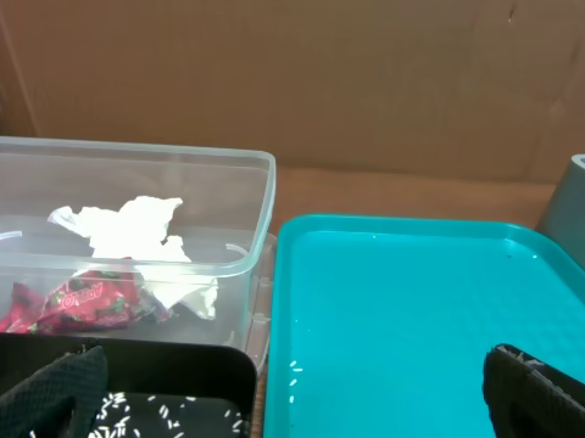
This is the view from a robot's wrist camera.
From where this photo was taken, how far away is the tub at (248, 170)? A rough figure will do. 38cm.
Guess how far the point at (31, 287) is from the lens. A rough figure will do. 25cm.
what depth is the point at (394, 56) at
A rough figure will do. 53cm.
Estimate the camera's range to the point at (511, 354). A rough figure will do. 8cm.
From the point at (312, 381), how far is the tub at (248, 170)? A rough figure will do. 20cm.
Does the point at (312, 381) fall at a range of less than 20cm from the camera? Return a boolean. False
